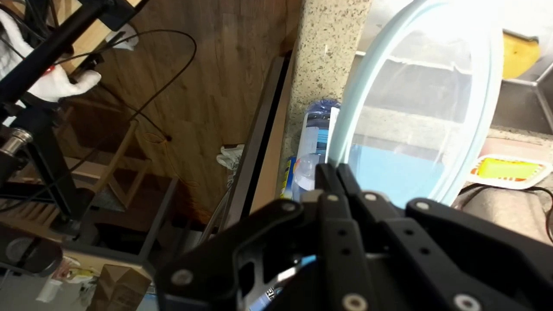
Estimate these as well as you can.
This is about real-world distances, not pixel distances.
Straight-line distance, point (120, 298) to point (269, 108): 198.4cm.
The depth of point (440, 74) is 19.3cm.
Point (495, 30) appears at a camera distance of 18.7cm.
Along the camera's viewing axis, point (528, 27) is 56.3cm out.
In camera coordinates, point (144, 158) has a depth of 257.2cm.
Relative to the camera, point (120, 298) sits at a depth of 232.1cm.
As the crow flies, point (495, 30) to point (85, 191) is 54.8cm.
